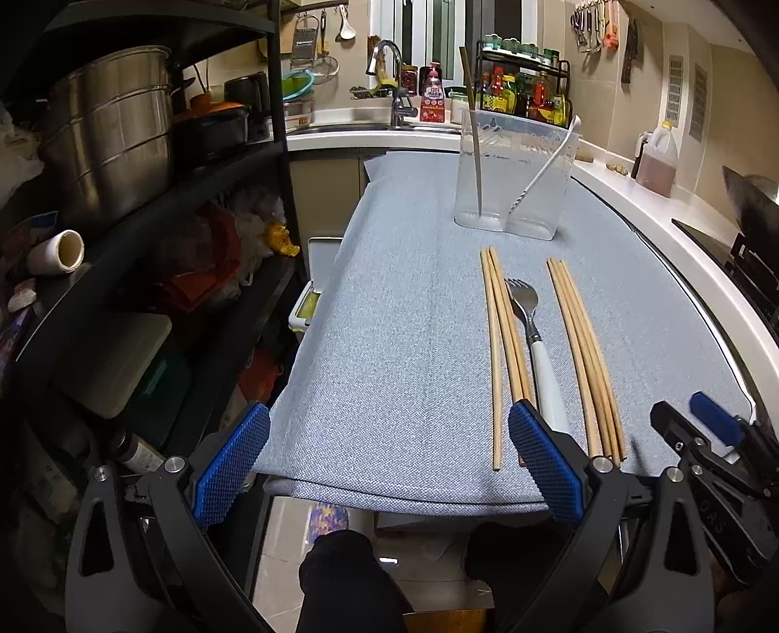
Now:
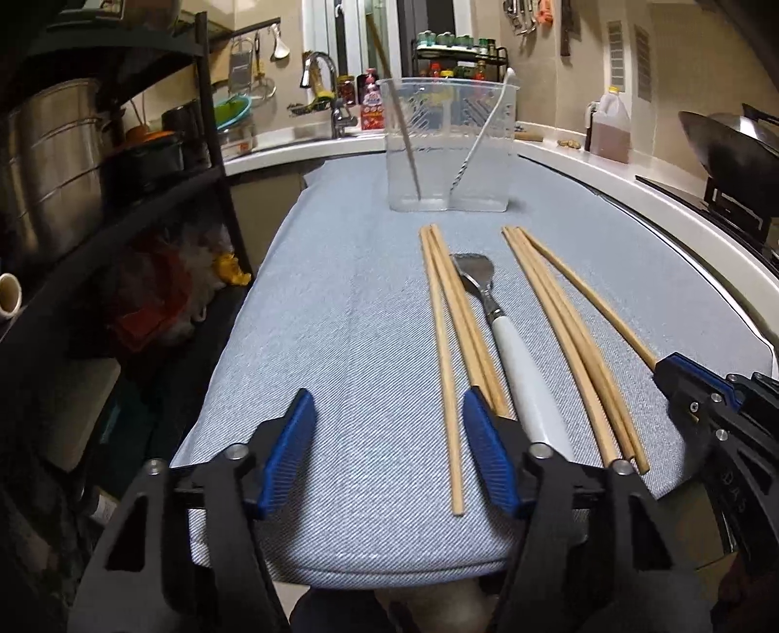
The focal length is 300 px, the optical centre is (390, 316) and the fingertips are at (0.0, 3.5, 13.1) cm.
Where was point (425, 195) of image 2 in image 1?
[485, 213]
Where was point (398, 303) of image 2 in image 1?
[464, 316]
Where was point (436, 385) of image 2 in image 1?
[488, 383]
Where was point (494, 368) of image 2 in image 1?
[528, 378]
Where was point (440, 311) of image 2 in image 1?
[495, 328]
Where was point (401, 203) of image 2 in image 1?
[463, 217]
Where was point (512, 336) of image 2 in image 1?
[544, 358]
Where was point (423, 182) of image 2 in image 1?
[484, 201]
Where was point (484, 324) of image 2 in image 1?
[524, 343]
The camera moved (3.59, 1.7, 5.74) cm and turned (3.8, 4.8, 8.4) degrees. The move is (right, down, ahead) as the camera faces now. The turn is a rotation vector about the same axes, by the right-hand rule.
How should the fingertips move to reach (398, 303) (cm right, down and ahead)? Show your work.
In image 1: (464, 316)
Lens distortion: small
Corrected for the turn = (464, 316) rotated by (-3.8, -4.8, -8.4) degrees = (439, 327)
Parallax in x = 439 - 398 = 41 px
Pixels from centre = 439 - 390 = 49 px
Depth = (focal length * move right - pixels from centre * move ahead) / parallax = (300 * 3.59 - 49 * 5.74) / 41 = (1077 - 281.26) / 41 = 795.74 / 41 = 19.4 cm
Right of the camera = (x - centre x) * depth / focal length = (398 - 390) * 19.4 / 300 = 0.5 cm
Down from the camera = (y - centre y) * depth / focal length = (303 - 316) * 19.4 / 300 = -0.8 cm
Offset = (right, down, depth) - fingertips = (0.5, -0.8, 19.4) - (0.0, 3.5, 13.1) = (0.5, -4.3, 6.3) cm
Between the fingers? no
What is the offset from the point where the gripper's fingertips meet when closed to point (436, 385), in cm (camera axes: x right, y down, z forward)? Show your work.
In image 1: (488, 383)
Lens distortion: too large to triangulate
Depth: about 13.4 cm
Right of the camera = (x - centre x) * depth / focal length = (436 - 390) * 13.4 / 300 = 2.1 cm
Down from the camera = (y - centre y) * depth / focal length = (385 - 316) * 13.4 / 300 = 3.1 cm
Offset = (right, down, depth) - fingertips = (2.1, 3.1, 13.4) - (0.0, 3.5, 13.1) = (2.1, -0.4, 0.3) cm
Between the fingers? maybe
